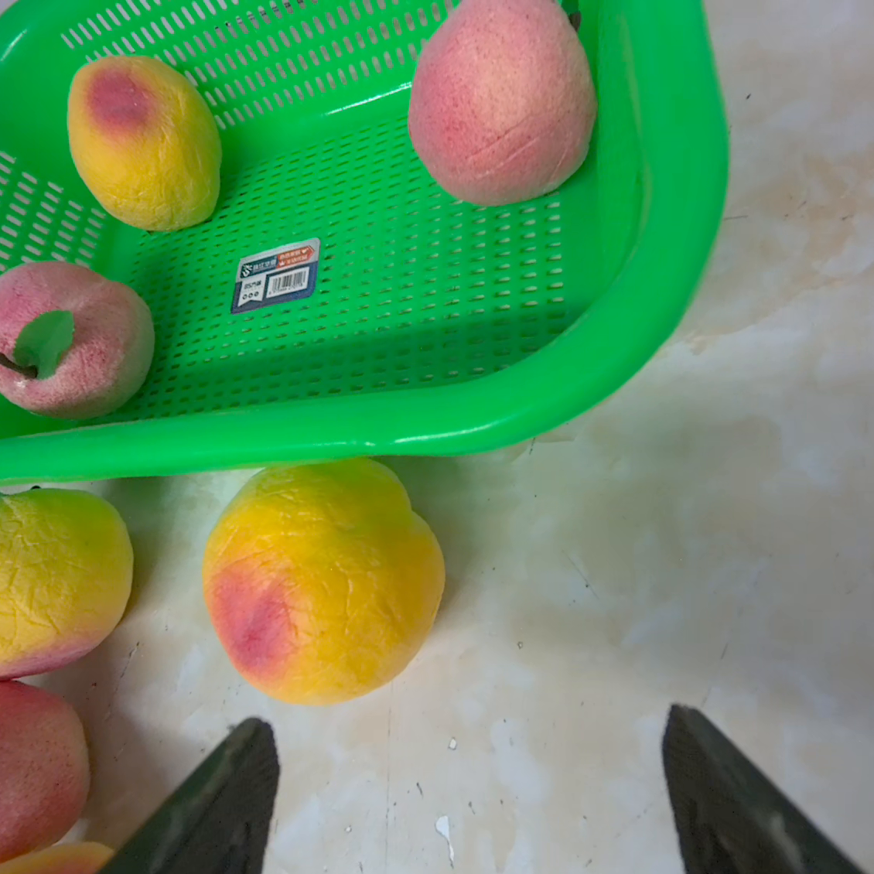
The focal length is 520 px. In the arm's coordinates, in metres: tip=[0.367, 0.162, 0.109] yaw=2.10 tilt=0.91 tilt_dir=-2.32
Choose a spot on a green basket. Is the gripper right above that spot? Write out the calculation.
Green basket: at (477, 320)
Where the gripper would land: (566, 718)
Offset right in the image ≈ -0.030 m
Offset up in the image ≈ 0.153 m
Image right, in the arm's axes = (cos(yaw), sin(yaw)) = (cos(2.10), sin(2.10)) = (-0.505, 0.863)
Image up, in the arm's axes = (-sin(yaw), cos(yaw)) = (-0.863, -0.505)
Move = offset right · image right + offset up · image up = -0.030 · (-0.505, 0.863) + 0.153 · (-0.863, -0.505) = (-0.117, -0.103) m
Goal = tip + move = (0.367, 0.162) + (-0.117, -0.103) = (0.250, 0.059) m
Length of the move = √((-0.117)² + (-0.103)²) = 0.156 m
Lined up (within 0.02 m)? 0.156 ≥ 0.02, so no
